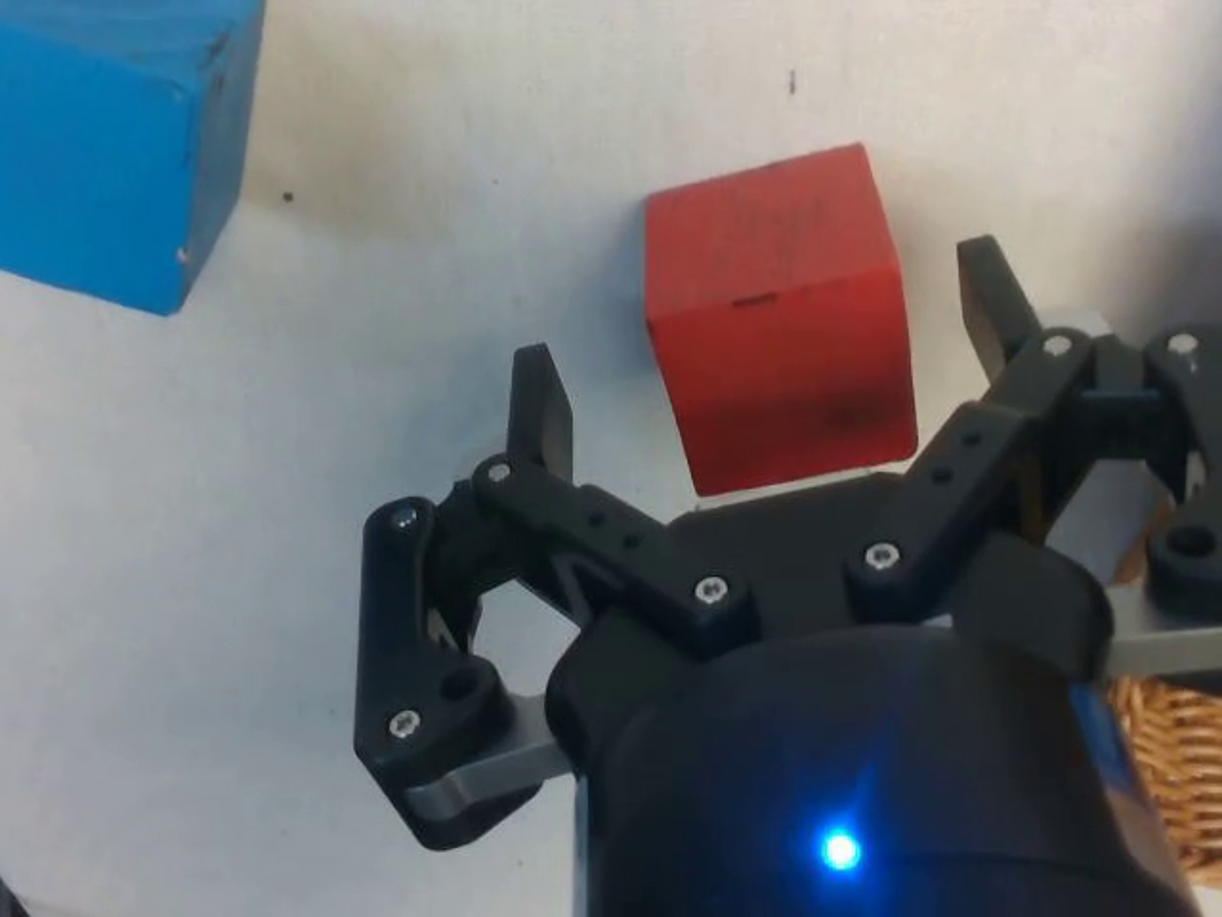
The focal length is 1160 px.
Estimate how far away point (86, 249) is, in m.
0.22
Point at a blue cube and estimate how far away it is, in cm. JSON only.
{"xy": [117, 146], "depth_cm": 20.2}
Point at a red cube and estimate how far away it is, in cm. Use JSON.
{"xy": [774, 312], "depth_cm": 22.1}
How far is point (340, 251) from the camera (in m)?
0.27
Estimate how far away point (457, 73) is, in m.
0.24
